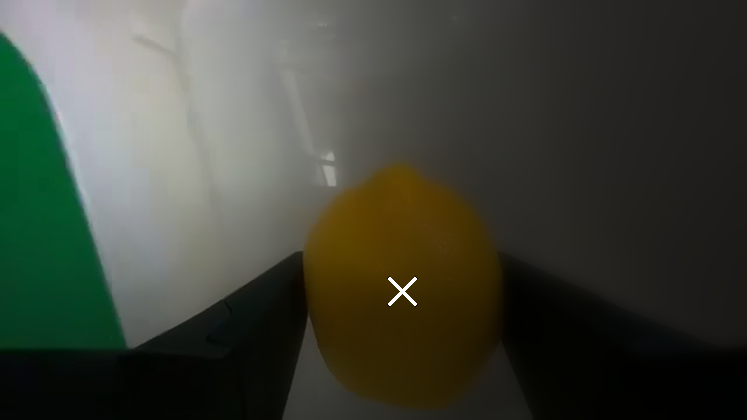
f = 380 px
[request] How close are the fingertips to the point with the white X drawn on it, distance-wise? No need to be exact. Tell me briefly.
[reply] I estimate 3 cm.
